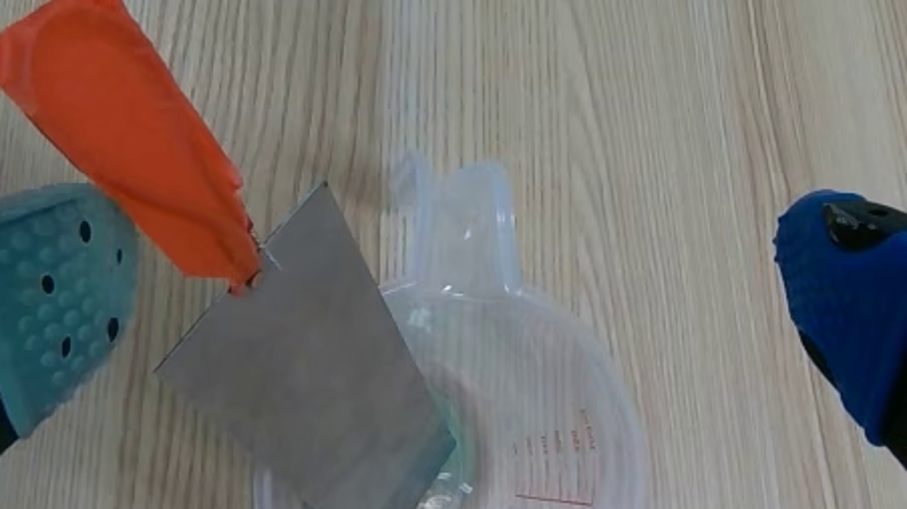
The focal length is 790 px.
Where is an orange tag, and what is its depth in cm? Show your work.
Pixel: (129, 135)
Edge pixels: (90, 180), (195, 108)
Size in the image = √((195 − 90)² + (180 − 108)²) = 127 px
True size ≈ 1.5 cm
Distance = focal length × true size ÷ size in the image = 790 × 1.5 ÷ 127 = 9.3 cm
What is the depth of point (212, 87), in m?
0.276
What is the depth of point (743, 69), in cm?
35.9
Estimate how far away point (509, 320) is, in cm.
20.1
